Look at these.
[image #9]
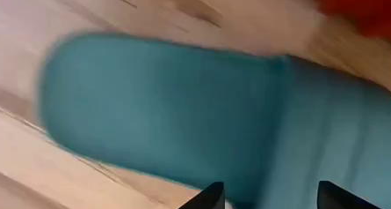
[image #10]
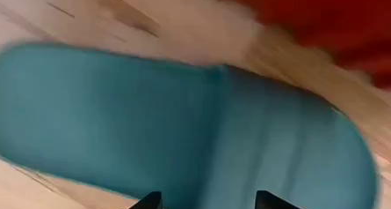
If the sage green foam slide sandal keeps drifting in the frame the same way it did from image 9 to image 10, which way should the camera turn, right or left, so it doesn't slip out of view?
left

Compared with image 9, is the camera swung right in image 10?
yes

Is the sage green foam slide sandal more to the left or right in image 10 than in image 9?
left

